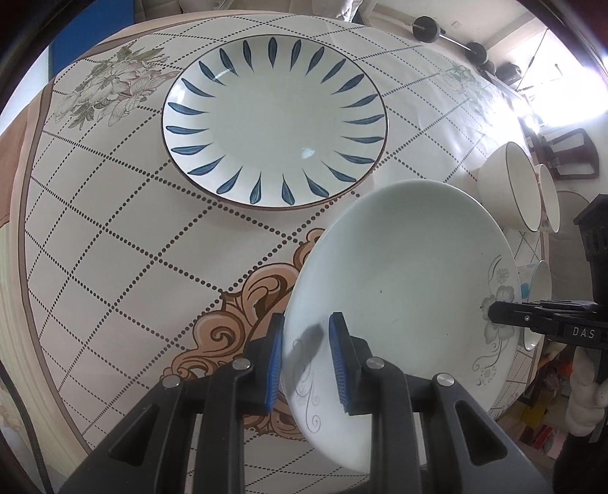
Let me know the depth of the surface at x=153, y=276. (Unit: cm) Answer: Maybe 15.2 cm.
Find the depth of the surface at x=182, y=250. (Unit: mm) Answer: That's 157 mm.
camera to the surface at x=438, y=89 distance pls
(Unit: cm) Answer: 21.6 cm.
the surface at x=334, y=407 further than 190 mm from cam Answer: No
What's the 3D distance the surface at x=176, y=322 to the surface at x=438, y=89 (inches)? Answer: Looks like 15.7 in.
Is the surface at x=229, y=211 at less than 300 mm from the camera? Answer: Yes
